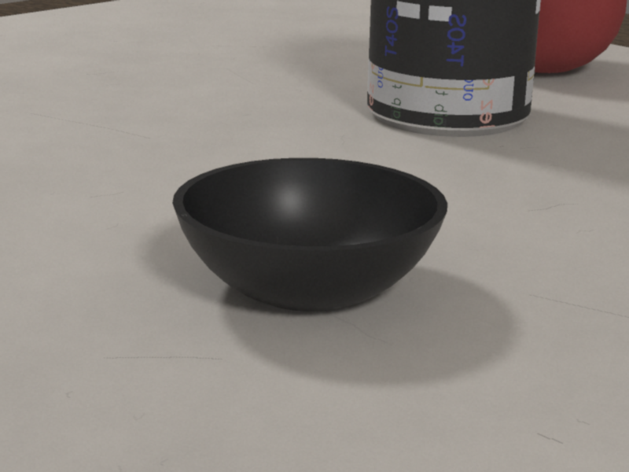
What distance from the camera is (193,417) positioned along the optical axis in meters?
0.29

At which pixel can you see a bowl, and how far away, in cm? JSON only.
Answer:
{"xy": [309, 219], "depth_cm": 38.9}

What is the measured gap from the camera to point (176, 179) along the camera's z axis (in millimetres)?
457

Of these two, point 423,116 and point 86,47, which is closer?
point 423,116

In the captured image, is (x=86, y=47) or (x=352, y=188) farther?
(x=86, y=47)

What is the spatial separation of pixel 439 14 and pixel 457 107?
0.132 feet

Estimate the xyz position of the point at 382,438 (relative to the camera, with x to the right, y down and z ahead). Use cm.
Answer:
(1.6, 4.8, 28.3)

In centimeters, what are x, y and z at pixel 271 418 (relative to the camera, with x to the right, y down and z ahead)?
(-1.0, 4.4, 29.1)

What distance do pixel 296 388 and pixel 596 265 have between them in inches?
5.03

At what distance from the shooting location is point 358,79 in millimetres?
609

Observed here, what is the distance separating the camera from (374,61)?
20.76 inches

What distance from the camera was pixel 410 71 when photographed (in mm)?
510

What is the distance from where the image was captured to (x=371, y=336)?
0.33 m

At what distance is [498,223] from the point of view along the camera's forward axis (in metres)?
0.42

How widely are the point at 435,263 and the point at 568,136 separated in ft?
0.54

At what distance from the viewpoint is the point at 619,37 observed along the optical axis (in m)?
4.79

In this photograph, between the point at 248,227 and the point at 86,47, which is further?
the point at 86,47
